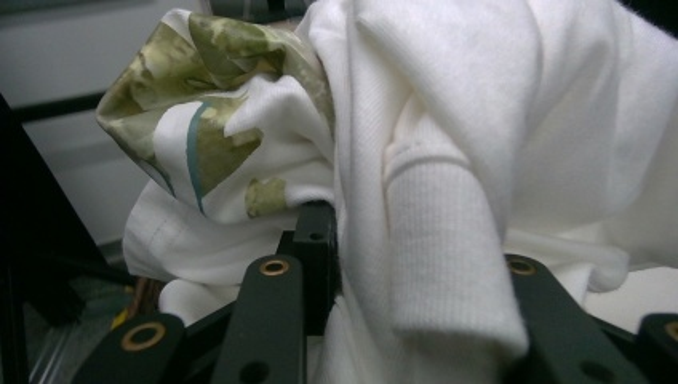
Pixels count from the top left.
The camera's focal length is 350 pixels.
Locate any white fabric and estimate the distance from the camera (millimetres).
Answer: (446, 192), 67 millimeters
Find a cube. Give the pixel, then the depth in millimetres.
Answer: no cube in this image
